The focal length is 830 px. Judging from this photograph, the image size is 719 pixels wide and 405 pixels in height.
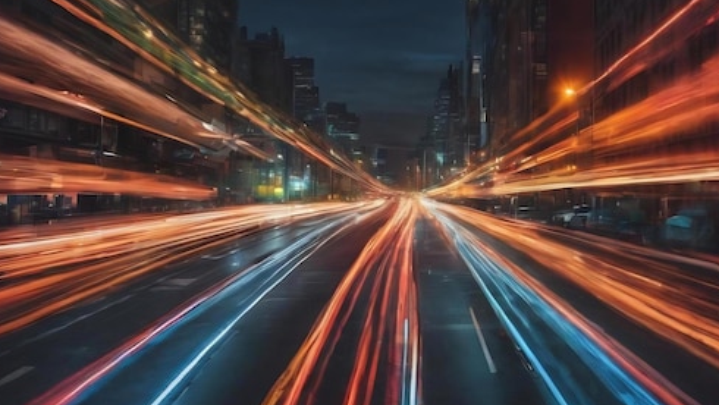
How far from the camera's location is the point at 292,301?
584 inches

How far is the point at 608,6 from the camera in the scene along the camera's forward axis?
67.1m

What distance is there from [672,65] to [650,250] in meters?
21.6

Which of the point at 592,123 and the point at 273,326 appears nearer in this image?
the point at 273,326

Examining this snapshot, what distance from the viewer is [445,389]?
8153 mm

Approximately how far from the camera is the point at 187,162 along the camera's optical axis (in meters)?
64.2

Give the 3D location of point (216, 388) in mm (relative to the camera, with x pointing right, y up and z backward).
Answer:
(-1404, -1821, -8141)

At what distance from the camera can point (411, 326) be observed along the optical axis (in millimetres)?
12059

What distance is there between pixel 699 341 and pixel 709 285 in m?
8.03

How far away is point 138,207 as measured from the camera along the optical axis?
156 ft

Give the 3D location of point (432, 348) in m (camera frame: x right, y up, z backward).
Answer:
(0.91, -1.82, -10.36)

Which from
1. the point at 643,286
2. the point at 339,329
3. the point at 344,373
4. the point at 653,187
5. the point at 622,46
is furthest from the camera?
the point at 622,46

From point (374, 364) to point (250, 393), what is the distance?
1866mm

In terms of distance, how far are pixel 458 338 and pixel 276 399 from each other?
161 inches

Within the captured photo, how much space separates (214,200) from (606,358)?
5640cm

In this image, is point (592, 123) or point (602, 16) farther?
point (602, 16)

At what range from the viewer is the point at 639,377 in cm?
870

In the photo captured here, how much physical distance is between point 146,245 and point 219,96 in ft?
44.8

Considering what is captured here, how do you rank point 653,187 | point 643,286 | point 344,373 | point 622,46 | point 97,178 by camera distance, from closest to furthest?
point 344,373 → point 643,286 → point 97,178 → point 653,187 → point 622,46

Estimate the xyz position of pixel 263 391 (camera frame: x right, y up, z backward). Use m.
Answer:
(-0.93, -1.82, -8.01)

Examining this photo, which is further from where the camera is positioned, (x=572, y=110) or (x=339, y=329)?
(x=572, y=110)

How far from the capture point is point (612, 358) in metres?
9.70

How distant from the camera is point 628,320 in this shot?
1266cm
